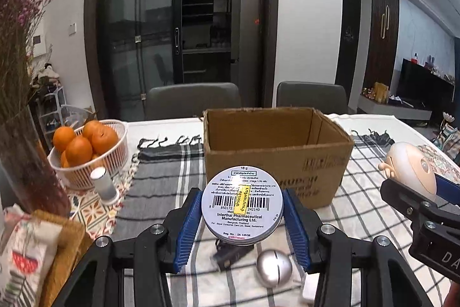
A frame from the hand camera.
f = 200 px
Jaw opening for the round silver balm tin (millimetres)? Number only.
47
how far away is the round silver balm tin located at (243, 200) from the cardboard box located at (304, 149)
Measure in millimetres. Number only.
166
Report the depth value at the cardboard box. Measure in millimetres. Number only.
251
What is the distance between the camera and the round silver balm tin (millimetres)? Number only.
110
